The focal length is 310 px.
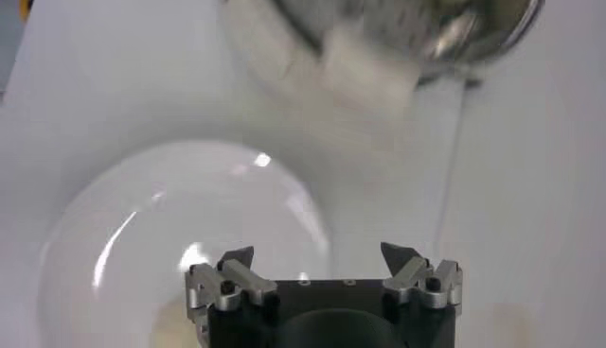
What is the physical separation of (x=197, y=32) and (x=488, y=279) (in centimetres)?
50.2

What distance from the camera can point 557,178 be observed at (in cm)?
39.1

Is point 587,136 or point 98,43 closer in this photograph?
point 98,43

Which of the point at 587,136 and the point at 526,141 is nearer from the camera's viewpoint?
the point at 587,136

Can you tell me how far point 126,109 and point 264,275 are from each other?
0.832 feet

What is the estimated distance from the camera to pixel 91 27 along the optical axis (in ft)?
1.07

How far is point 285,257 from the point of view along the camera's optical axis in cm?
41.1

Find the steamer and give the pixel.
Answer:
(398,38)

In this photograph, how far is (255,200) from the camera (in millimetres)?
393

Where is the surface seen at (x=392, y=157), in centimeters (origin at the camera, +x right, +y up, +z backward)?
(13.3, 3.1, -48.5)

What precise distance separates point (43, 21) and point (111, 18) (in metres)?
0.06

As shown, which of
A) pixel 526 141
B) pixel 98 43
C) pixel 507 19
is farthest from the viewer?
pixel 526 141

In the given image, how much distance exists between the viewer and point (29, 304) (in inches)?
12.21

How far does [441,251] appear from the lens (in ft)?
1.70

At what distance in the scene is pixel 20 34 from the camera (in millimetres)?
716

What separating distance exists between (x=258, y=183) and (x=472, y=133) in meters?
0.37

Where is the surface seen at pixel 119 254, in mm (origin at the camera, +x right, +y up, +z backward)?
(-202, -84, -338)

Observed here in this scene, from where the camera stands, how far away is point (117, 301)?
13.32 inches
